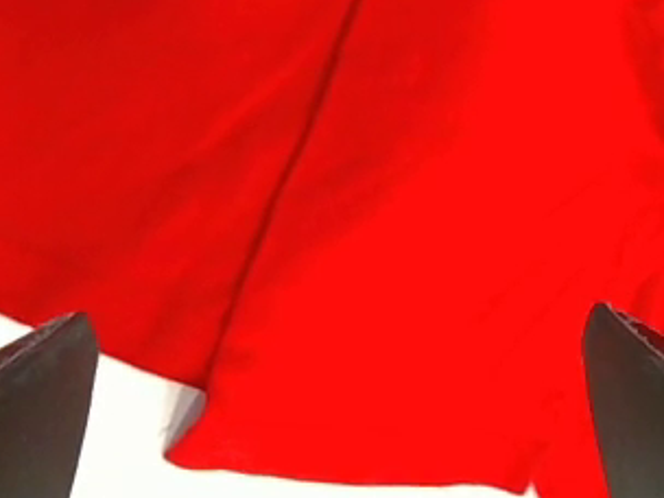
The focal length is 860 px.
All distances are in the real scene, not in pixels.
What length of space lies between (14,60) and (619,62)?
0.20 m

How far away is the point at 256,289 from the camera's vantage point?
273 mm

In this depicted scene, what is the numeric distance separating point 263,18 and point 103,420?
133mm

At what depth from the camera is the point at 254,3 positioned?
24.4 cm

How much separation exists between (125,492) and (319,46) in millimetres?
157

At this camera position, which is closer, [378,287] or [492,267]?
[378,287]

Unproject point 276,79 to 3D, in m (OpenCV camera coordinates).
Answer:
(-0.017, -0.051, 0.255)

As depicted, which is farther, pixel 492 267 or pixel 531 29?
pixel 492 267

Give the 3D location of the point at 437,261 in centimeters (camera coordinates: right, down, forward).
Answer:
(3.7, 0.4, 30.0)

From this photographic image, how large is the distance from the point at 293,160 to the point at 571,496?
0.22 metres

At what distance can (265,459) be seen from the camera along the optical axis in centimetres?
30.0

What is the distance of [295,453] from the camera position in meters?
0.30

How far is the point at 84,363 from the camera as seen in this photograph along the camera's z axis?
0.475ft

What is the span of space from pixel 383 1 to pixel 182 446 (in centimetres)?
15.6

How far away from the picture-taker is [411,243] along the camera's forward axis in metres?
0.29

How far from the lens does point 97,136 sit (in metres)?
0.24

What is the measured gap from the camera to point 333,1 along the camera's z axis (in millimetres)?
254

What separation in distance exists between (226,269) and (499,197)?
0.10 m

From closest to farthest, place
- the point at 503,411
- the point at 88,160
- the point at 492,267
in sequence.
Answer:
the point at 88,160 → the point at 492,267 → the point at 503,411

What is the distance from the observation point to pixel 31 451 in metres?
0.12

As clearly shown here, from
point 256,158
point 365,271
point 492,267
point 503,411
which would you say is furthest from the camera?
point 503,411

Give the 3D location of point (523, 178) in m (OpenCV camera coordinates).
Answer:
(0.068, -0.025, 0.302)
